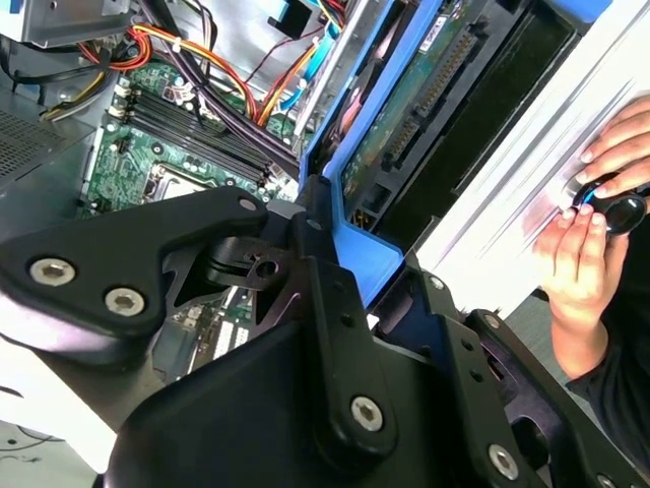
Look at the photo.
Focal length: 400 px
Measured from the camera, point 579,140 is 16.1 in away.
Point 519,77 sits 4.4 in from the camera.
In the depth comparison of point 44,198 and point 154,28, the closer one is point 154,28.
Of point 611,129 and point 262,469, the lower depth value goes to point 262,469.
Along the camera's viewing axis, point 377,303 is 5.3 in out.
